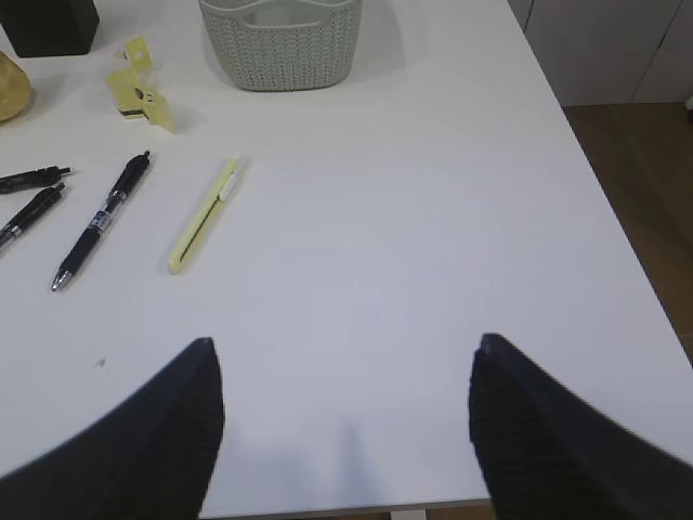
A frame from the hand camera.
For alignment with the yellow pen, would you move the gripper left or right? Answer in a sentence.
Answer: For the yellow pen, it's left.
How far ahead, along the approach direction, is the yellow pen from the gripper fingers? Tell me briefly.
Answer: Roughly 10.6 inches.
